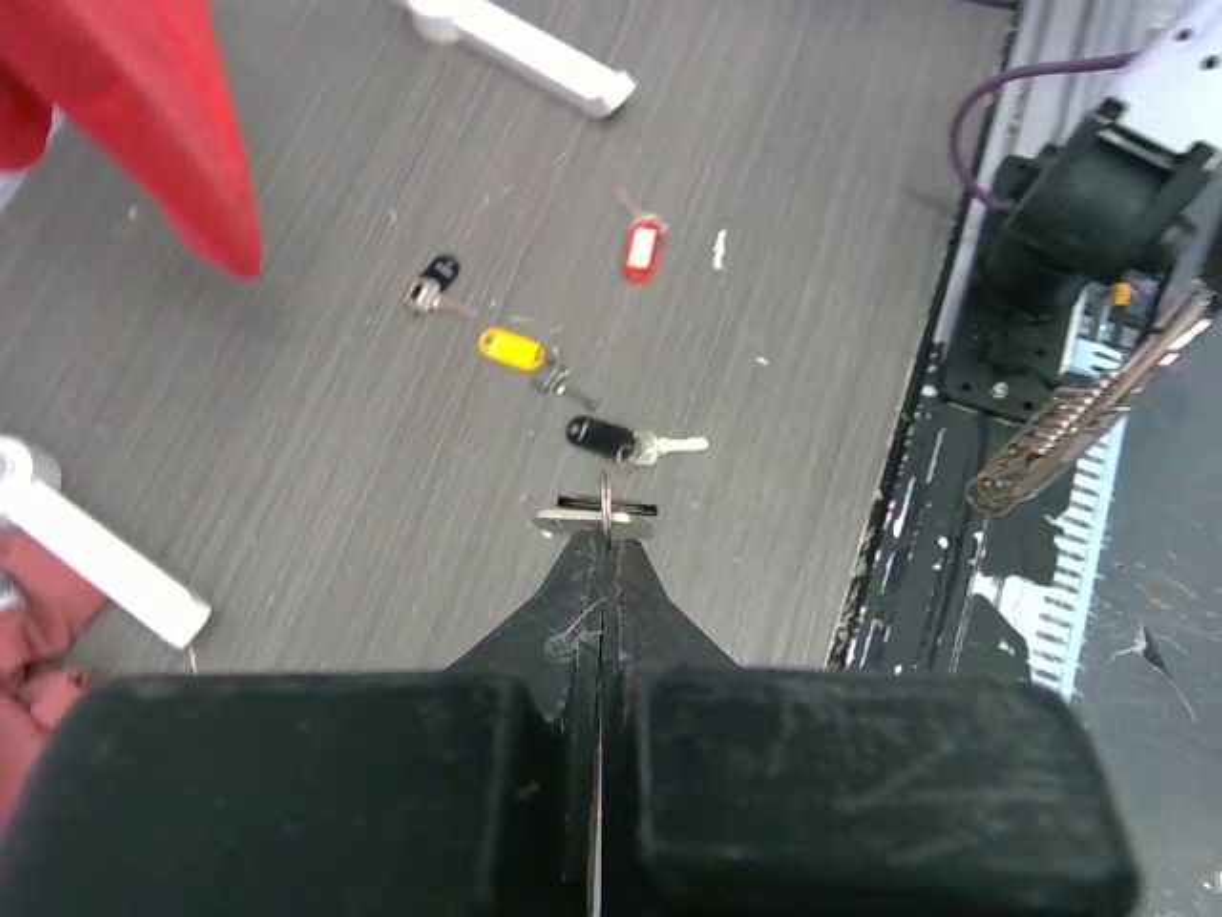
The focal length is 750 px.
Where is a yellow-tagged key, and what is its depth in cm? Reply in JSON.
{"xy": [503, 344], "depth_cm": 52.3}
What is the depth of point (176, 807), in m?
0.030
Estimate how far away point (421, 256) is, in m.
0.551
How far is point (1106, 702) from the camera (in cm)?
43.1
